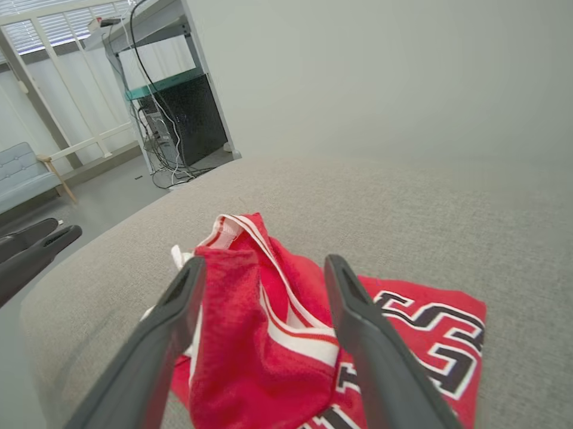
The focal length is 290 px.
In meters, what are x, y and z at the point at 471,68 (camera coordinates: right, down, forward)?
(0.318, -0.252, 0.526)

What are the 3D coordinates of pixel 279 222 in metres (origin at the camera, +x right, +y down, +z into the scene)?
(-0.009, 0.010, 0.348)

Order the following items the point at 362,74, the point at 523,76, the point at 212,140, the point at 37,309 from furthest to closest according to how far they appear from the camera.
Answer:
the point at 212,140 → the point at 362,74 → the point at 523,76 → the point at 37,309

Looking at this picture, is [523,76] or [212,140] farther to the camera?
[212,140]

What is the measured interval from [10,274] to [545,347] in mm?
320

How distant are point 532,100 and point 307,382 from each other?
595 mm

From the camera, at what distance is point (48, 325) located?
30.4cm

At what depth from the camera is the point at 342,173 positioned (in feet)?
1.429

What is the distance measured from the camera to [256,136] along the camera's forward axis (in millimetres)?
950

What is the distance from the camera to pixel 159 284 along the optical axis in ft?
0.990

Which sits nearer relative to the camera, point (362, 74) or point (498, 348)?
point (498, 348)

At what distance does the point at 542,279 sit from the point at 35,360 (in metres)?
0.442

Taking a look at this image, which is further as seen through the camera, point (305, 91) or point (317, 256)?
point (305, 91)

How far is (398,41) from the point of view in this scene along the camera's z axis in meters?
0.569

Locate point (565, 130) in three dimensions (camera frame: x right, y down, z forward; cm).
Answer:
(44.9, -13.6, 49.6)

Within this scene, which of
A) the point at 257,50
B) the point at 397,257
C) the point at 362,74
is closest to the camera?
the point at 397,257

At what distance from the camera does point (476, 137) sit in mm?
580

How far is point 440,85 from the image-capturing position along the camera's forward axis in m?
0.569

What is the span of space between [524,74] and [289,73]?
47.1 centimetres

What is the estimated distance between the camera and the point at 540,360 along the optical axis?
0.547ft

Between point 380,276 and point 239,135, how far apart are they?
2.809ft

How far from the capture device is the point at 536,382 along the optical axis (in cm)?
15.8

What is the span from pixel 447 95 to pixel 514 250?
1.418 ft
